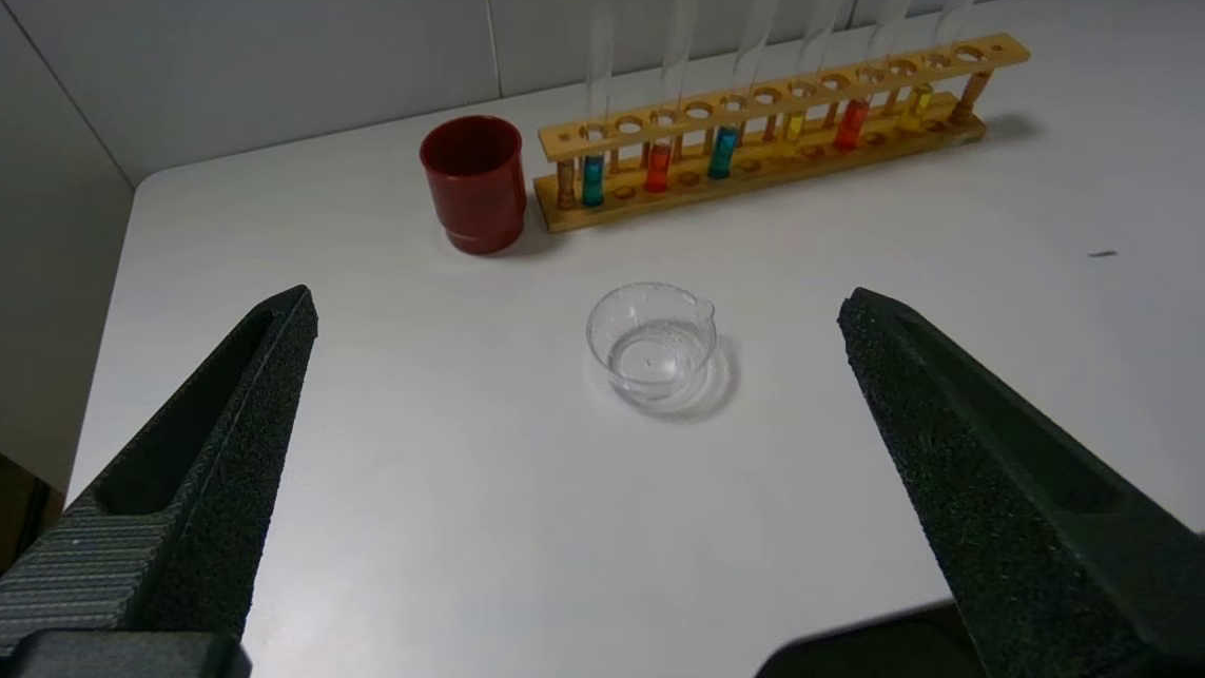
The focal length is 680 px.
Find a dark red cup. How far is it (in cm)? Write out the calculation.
Pixel: (471, 146)
Endpoints: (461, 117), (501, 249)
Size in pixels = √((501 − 461)² + (249 − 117)²) = 138 px
Actual size ≈ 11.2 cm
Distance = focal length × actual size / size in pixels = 680 × 11.2 / 138 = 55.2 cm
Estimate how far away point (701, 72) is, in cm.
71.1
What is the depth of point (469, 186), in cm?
51.7
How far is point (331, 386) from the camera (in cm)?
50.7
